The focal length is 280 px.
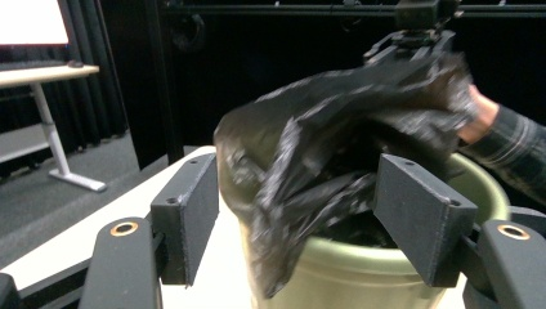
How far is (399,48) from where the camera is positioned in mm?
316

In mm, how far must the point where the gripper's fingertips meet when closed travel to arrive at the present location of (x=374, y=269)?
88

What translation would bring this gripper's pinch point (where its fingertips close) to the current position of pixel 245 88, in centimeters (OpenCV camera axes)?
(-16.2, -37.0, 146.9)

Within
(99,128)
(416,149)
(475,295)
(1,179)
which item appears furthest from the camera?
(99,128)

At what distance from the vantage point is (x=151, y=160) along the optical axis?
170.9 centimetres

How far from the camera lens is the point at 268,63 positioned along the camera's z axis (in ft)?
4.795

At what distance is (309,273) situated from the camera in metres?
0.164

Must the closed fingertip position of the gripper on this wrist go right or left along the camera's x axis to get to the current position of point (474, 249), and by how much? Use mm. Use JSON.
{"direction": "right", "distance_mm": 42}

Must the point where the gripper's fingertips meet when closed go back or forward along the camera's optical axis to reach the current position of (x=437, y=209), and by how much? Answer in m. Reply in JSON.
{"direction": "back", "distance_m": 0.037}

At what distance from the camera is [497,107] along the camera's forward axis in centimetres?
35.0

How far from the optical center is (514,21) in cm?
100.3

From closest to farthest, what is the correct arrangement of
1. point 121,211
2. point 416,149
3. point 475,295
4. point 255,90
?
point 475,295
point 416,149
point 121,211
point 255,90

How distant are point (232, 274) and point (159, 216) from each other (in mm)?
339

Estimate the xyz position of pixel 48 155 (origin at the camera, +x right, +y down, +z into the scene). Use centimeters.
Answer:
(-172.8, 0.4, 212.9)

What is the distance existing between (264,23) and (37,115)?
1.661m

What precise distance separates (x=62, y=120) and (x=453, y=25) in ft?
8.431

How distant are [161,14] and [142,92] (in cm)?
42.2

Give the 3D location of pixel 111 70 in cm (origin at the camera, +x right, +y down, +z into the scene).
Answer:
(-140.5, -73.4, 241.2)

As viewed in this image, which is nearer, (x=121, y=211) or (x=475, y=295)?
(x=475, y=295)

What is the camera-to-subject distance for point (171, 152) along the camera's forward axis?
1.793 metres

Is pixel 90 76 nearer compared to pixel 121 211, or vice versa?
pixel 121 211

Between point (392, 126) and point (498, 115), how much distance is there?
30.7 cm

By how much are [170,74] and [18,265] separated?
1.405 m

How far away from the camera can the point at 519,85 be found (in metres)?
1.081

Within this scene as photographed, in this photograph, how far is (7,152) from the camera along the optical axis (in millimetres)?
1666

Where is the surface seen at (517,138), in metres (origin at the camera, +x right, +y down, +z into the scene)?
(0.303, -0.020, 0.344)
